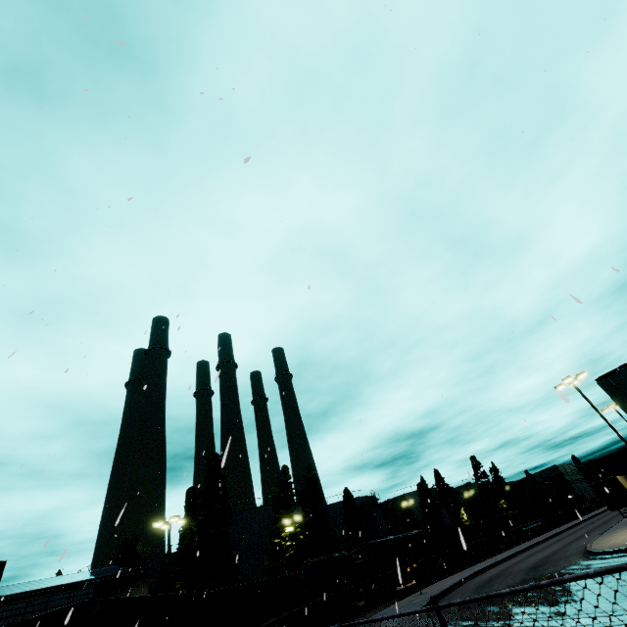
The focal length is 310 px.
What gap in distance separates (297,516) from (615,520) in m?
38.5

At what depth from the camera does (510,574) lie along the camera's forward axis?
79.5 ft

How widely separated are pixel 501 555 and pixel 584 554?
2388 cm

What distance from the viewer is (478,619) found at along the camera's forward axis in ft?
46.3

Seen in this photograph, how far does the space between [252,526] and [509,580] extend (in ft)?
103

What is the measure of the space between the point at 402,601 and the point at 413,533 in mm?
10415

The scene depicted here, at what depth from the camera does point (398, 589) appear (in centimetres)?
4309

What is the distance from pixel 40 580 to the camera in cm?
2934

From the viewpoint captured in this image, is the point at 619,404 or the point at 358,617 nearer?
the point at 619,404

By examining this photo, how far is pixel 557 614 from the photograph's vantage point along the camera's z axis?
36.1 ft

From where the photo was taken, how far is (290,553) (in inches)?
1403

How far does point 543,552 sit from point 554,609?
26829 millimetres

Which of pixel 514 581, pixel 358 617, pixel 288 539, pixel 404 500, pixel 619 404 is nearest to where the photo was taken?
pixel 619 404

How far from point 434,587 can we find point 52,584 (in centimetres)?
3285

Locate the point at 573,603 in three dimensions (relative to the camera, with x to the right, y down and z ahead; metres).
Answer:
(9.63, 10.75, 11.60)

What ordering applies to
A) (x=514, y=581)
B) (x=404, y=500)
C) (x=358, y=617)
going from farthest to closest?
(x=404, y=500)
(x=358, y=617)
(x=514, y=581)

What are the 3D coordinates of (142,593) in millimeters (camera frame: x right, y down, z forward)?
(-13965, 22848, 25609)

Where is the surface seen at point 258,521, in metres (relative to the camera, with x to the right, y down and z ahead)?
(-7.53, 28.31, 42.62)

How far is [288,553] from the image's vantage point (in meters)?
36.4

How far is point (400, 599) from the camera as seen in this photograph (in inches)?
1228

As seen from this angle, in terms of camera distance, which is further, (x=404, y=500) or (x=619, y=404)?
(x=404, y=500)

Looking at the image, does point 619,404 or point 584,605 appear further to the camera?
point 619,404

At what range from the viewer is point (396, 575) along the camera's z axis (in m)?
32.6
